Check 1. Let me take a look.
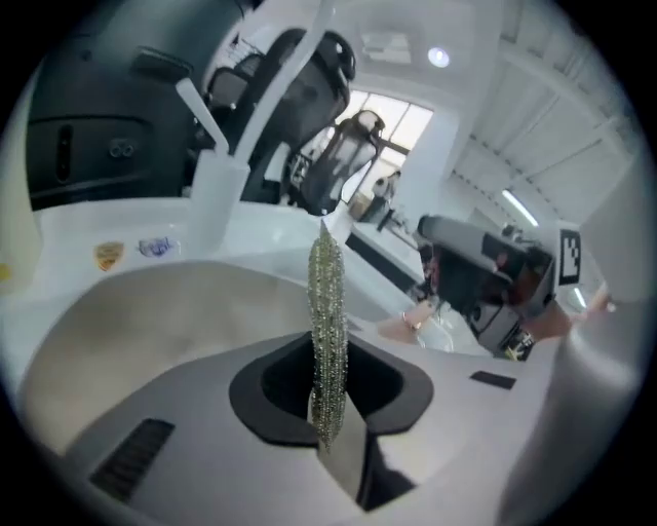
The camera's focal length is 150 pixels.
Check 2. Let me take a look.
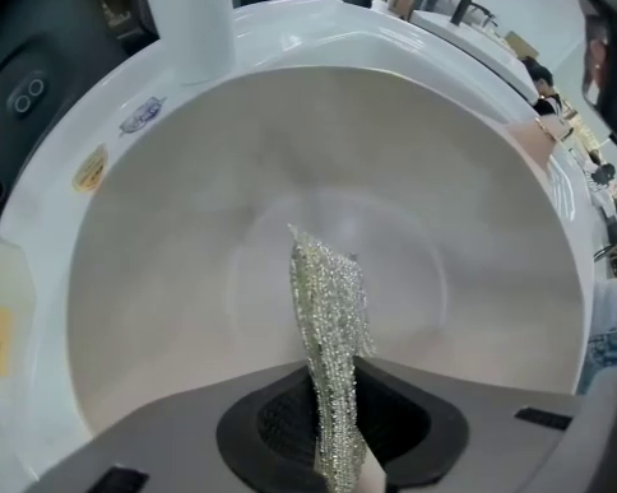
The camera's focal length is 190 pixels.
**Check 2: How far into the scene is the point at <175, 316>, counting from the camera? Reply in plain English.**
I'd estimate 138 mm.

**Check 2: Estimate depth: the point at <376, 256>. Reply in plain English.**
Somewhere near 160 mm.

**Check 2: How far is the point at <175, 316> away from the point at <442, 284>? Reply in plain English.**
I'd say 231 mm.

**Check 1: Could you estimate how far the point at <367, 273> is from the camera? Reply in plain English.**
Approximately 315 mm.

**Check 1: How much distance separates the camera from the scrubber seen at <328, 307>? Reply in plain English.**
78 mm, roughly.

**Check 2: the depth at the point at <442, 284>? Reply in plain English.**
The depth is 144 mm.

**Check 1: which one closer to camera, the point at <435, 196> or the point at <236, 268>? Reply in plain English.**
It's the point at <236, 268>.

